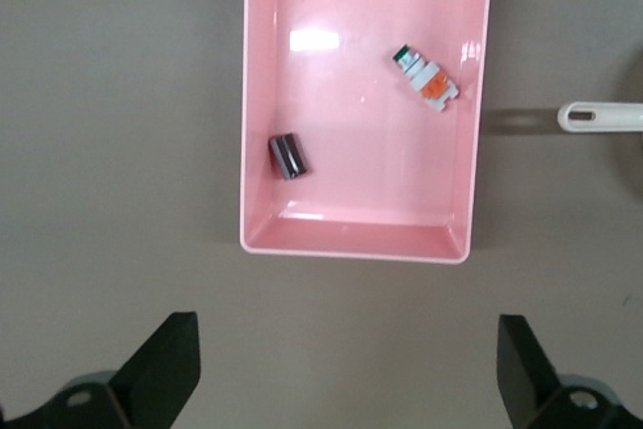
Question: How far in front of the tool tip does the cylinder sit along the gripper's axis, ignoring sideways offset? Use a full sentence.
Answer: Along where the gripper points, the separation between its tips and the cylinder is 430 mm.

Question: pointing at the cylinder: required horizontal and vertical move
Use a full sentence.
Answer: To line the gripper up with the cylinder, it should move 98 mm to the left and 21 mm up.

